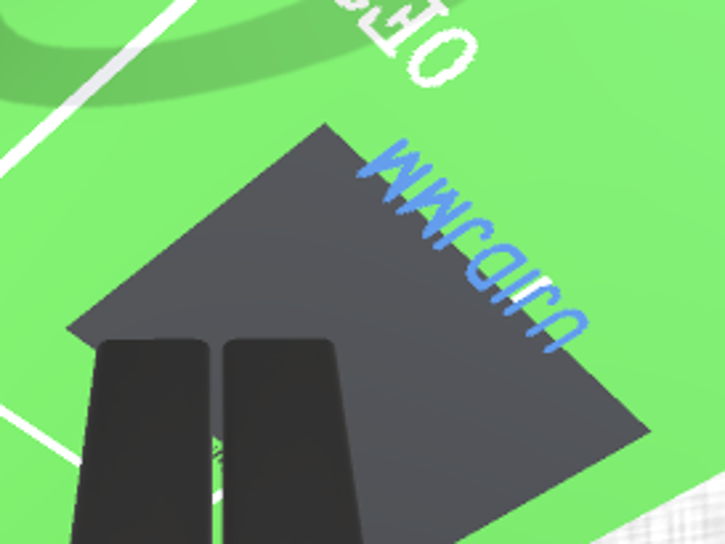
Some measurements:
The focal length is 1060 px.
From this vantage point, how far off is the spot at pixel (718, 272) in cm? 22.2
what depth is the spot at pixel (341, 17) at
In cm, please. 17.8
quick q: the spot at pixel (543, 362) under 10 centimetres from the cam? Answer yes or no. no
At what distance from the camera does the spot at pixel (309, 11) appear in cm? 17.6
